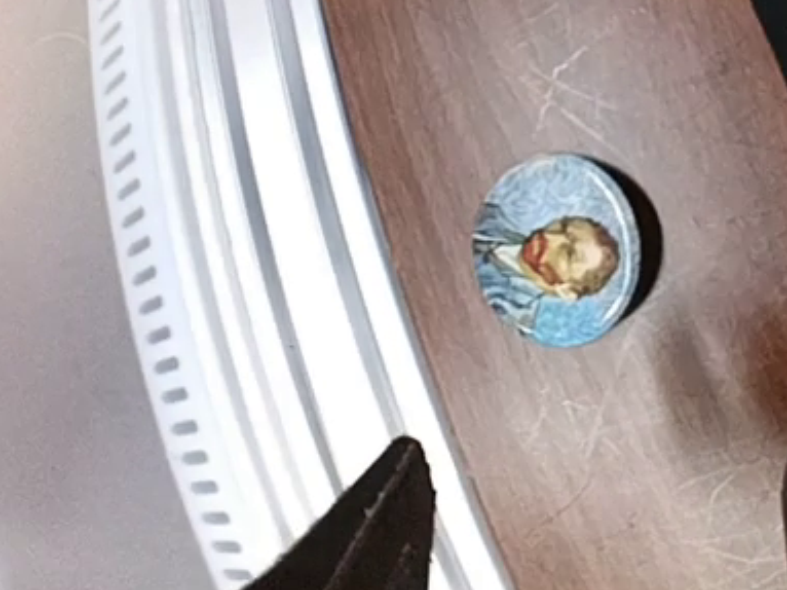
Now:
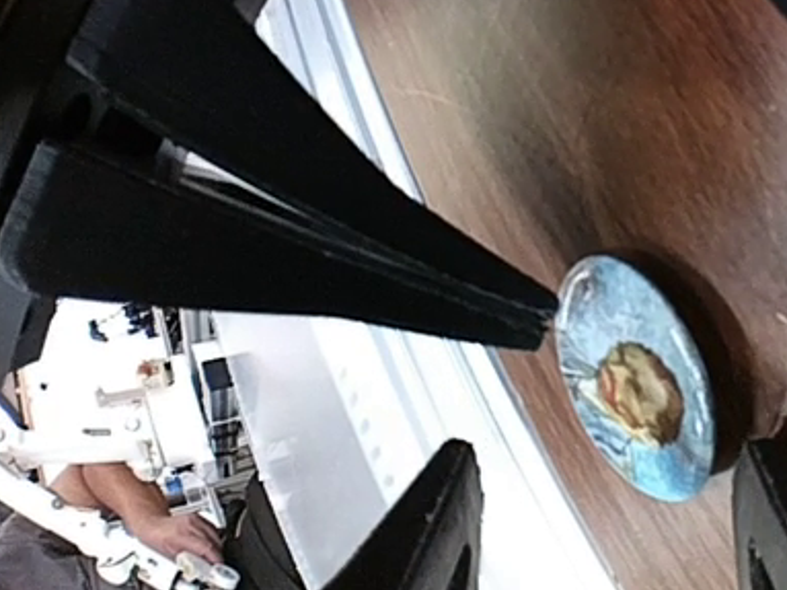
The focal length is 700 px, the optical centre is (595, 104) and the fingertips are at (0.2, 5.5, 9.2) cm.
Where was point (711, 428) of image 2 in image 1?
[635, 283]
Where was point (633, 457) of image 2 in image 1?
[538, 310]
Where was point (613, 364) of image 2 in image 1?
[550, 233]
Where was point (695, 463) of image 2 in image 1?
[610, 311]
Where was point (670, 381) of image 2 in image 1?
[611, 246]
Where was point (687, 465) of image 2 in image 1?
[600, 313]
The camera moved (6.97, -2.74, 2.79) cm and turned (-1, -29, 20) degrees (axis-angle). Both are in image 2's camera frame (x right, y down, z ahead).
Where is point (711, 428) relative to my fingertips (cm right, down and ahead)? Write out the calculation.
Match in image 1: (635, 283)
Lens distortion: noticeable, but triangulation still works here
With the camera's turn undone = (635, 283) rotated by (1, 29, -20) degrees = (1103, 205)
Parallax in x = 1103 - 711 = 392 px
Pixels from centre = 1103 - 595 = 508 px
Depth = (focal length * move right - pixels from centre * move ahead) / parallax = (700 * 6.97 - 508 * 2.79) / 392 = (4879 - 1417.32) / 392 = 3461.68 / 392 = 8.8 cm
Right of the camera ≈ 1.6 cm
Down from the camera ≈ 4.5 cm
Offset = (right, down, depth) - fingertips = (1.6, 4.5, 8.8) - (0.2, 5.5, 9.2) = (1.4, -1.0, -0.4) cm
Between the fingers? maybe
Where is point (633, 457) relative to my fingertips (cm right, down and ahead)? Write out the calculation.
Match in image 1: (538, 310)
Lens distortion: noticeable, but triangulation still works here
With the camera's turn undone = (538, 310) rotated by (1, 29, -20) degrees = (989, 262)
Parallax in x = 989 - 633 = 356 px
Pixels from centre = 989 - 595 = 394 px
Depth = (focal length * move right - pixels from centre * move ahead) / parallax = (700 * 6.97 - 394 * 2.79) / 356 = (4879 - 1099.26) / 356 = 3779.74 / 356 = 10.6 cm
Right of the camera ≈ 0.6 cm
Down from the camera ≈ 5.9 cm
Offset = (right, down, depth) - fingertips = (0.6, 5.9, 10.6) - (0.2, 5.5, 9.2) = (0.4, 0.4, 1.4) cm
Between the fingers? maybe
